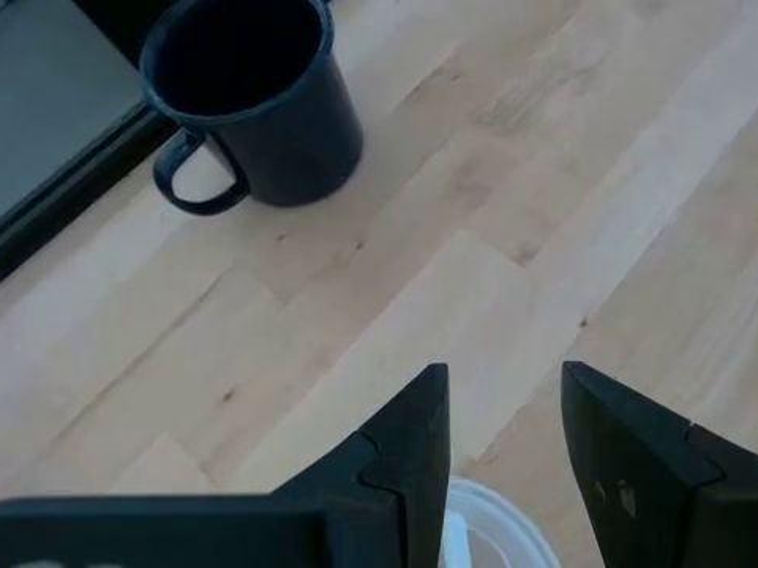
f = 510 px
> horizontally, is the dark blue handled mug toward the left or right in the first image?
Left
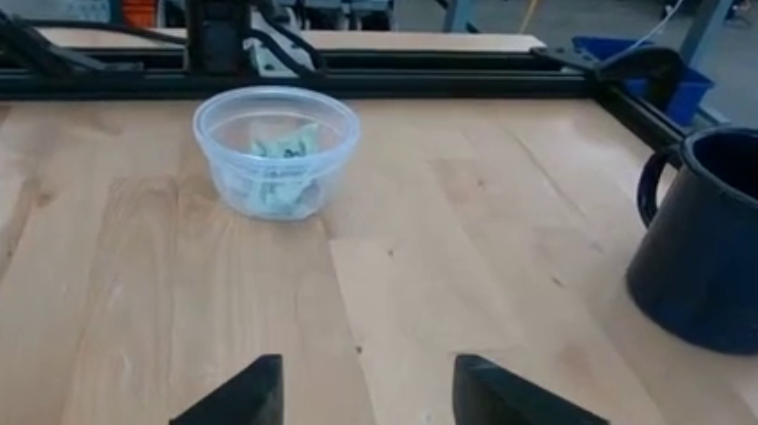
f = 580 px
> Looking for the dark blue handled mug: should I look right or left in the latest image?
Right
